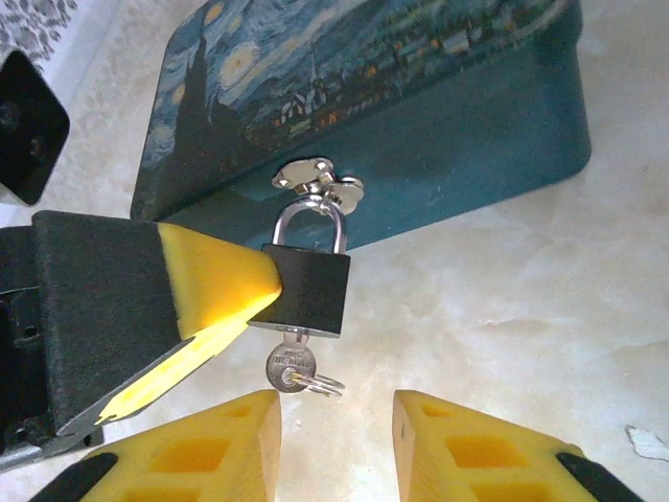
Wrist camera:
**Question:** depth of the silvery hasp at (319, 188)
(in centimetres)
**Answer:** around 14.3 cm

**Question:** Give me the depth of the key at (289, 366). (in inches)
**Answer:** around 5.2 in

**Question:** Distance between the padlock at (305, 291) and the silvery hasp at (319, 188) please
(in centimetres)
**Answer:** around 3.6 cm

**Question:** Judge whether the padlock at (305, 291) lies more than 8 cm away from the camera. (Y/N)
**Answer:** Y

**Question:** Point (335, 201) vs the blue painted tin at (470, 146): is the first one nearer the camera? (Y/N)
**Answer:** N

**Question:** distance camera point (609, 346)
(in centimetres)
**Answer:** around 12.6 cm

